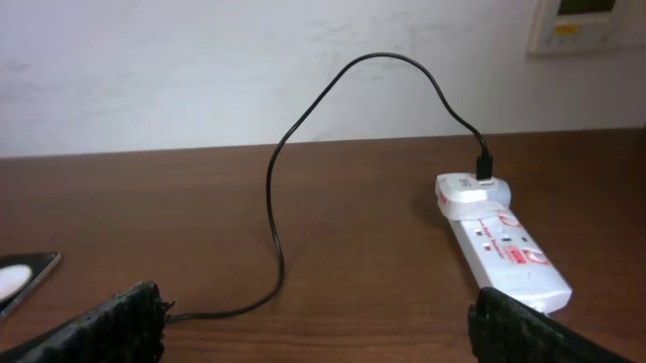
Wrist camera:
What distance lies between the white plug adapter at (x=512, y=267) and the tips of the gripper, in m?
0.257m
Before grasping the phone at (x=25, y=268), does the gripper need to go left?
yes
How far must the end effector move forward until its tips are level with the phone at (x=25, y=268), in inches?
8.1in
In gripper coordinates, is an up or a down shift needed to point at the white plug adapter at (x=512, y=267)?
down
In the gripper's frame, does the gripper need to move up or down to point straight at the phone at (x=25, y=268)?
down
